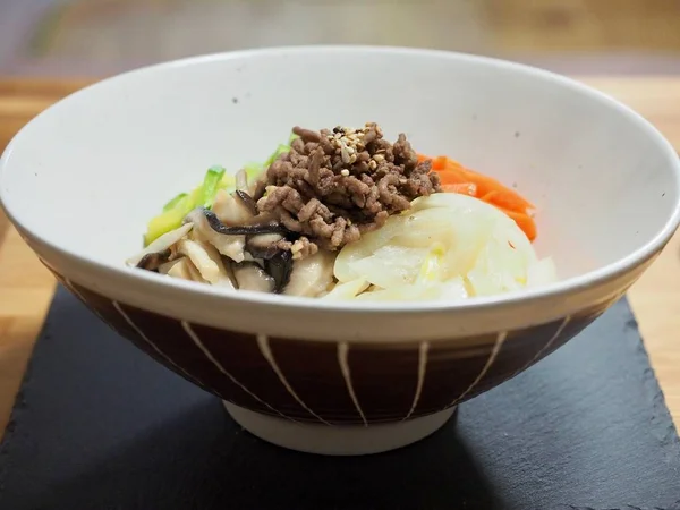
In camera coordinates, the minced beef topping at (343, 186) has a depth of thirty-six centimetres.
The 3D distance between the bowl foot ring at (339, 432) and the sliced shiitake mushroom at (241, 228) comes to seven centimetres.
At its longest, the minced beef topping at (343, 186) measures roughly five centimetres.
